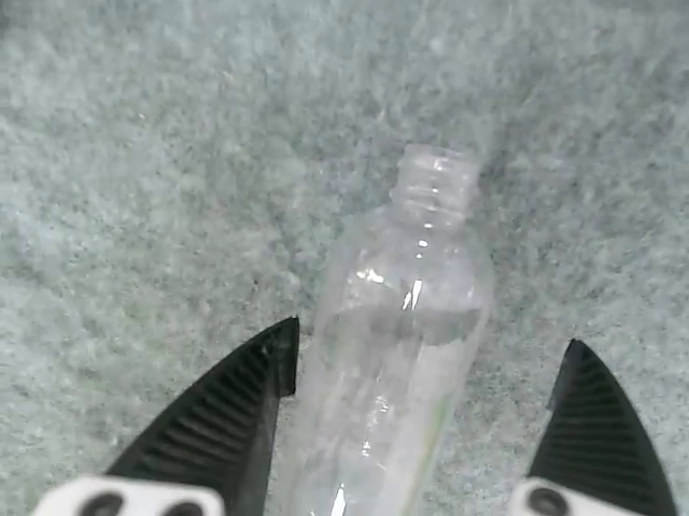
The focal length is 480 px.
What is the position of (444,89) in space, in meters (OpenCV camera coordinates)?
(0.024, -0.045, 0.128)

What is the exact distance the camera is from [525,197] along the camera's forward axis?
0.455ft

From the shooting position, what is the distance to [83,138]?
0.435 feet

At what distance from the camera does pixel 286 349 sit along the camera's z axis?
0.389ft

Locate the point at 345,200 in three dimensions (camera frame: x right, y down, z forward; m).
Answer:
(-0.002, -0.017, 0.138)

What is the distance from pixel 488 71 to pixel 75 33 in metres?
0.106

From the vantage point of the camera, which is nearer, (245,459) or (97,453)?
(245,459)

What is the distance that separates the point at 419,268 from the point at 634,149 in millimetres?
67

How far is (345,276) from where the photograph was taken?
139 millimetres

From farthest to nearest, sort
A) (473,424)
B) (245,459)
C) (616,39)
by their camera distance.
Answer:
(473,424), (616,39), (245,459)

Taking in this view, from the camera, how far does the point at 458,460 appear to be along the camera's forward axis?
0.177 m

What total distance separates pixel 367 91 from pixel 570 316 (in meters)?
0.093

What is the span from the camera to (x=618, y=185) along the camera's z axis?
0.137 metres

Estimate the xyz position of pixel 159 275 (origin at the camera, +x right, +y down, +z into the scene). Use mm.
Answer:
(-59, 5, 147)

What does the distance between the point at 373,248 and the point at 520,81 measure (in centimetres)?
5.8

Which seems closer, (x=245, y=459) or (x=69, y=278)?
(x=245, y=459)

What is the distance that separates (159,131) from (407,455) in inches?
4.80

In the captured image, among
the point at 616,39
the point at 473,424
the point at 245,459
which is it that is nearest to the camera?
the point at 245,459

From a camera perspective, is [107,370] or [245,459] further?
[107,370]

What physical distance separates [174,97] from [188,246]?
4.2 centimetres

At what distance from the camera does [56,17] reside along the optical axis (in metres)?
0.122

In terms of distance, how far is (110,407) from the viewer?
0.540 feet

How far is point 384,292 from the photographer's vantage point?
13.6cm
